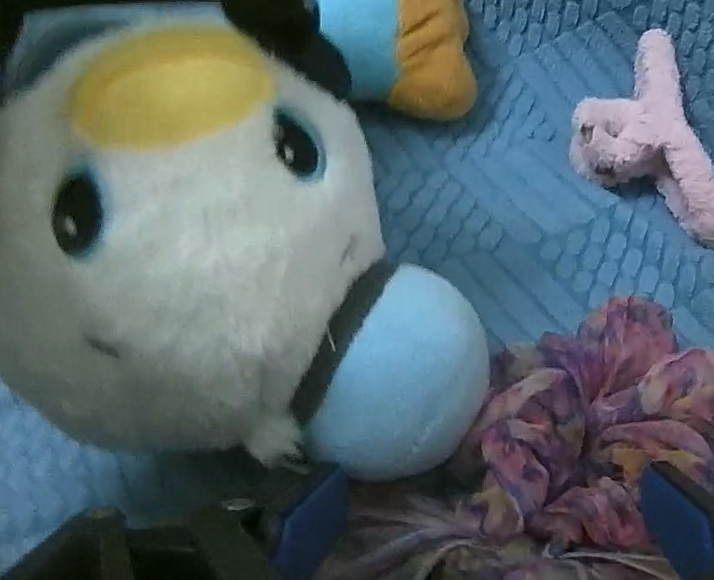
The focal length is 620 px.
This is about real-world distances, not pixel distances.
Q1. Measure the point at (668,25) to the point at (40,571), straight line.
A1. 0.297 m

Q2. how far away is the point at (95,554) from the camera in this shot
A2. 0.081 m

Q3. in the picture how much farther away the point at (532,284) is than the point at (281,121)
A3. 0.083 m

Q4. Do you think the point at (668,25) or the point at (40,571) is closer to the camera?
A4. the point at (40,571)

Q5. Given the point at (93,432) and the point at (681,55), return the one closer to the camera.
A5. the point at (93,432)

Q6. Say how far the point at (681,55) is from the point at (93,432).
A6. 0.274 m

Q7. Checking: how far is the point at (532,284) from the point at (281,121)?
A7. 0.122 m

